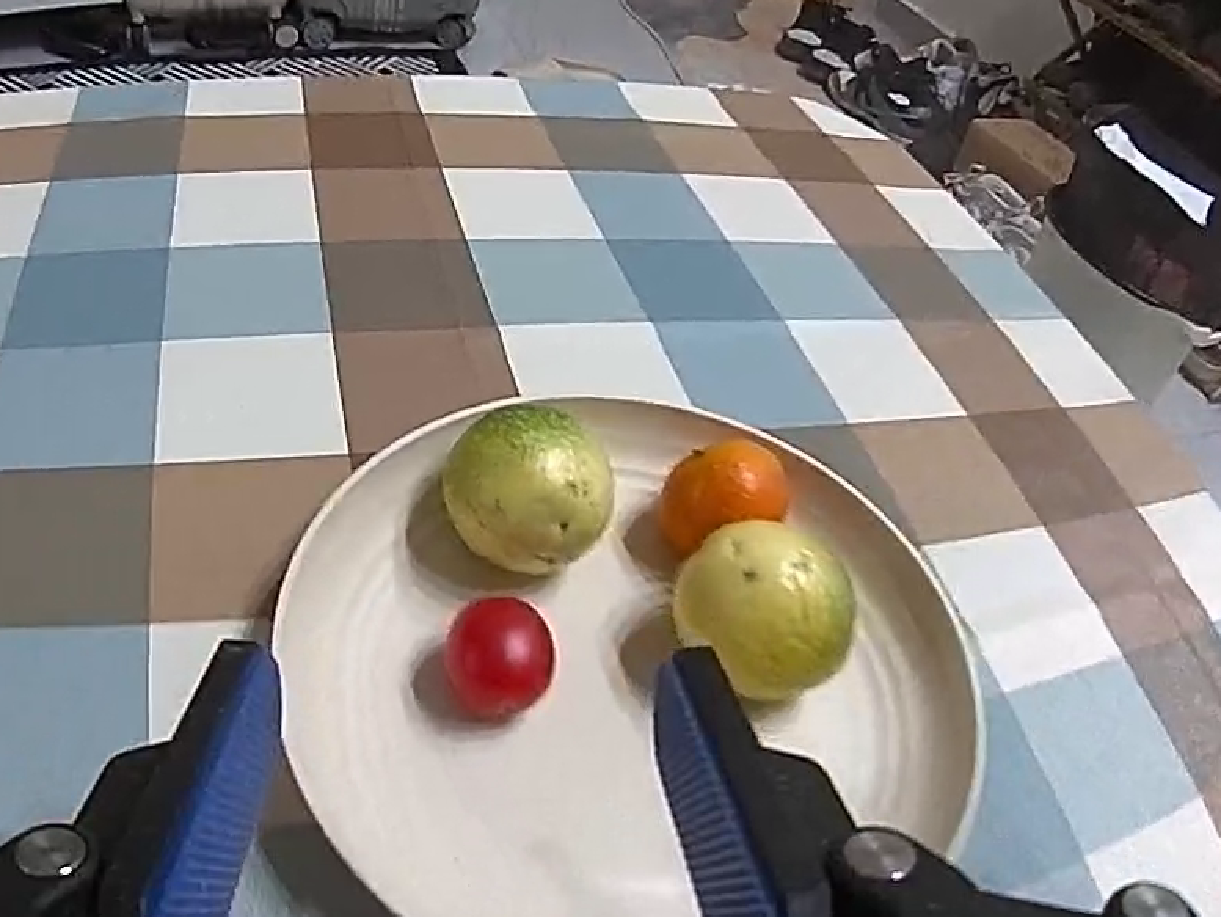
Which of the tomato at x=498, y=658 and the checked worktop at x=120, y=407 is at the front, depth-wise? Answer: The tomato
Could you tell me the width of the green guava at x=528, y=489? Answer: 49 mm
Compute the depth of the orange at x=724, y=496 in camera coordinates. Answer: 278 mm
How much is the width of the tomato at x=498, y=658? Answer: 29 mm
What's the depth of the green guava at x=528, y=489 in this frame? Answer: 261 mm
